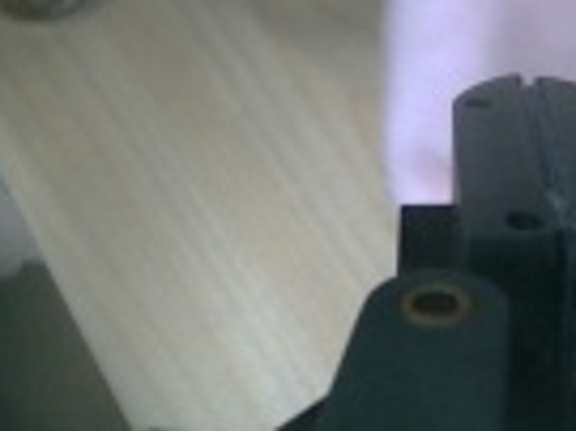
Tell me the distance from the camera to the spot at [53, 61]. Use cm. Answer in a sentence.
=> From the viewpoint of this photo, the spot at [53, 61] is 22.3 centimeters away.
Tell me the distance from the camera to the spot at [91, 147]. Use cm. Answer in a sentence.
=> From the viewpoint of this photo, the spot at [91, 147] is 20.7 centimeters away.
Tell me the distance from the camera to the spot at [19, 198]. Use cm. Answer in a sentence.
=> From the viewpoint of this photo, the spot at [19, 198] is 21.4 centimeters away.
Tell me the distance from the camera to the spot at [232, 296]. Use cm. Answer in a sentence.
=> From the viewpoint of this photo, the spot at [232, 296] is 17.3 centimeters away.
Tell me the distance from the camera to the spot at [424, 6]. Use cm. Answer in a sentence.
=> From the viewpoint of this photo, the spot at [424, 6] is 10.2 centimeters away.
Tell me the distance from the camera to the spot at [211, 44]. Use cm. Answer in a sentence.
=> From the viewpoint of this photo, the spot at [211, 44] is 19.5 centimeters away.
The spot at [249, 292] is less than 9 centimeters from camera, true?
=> no
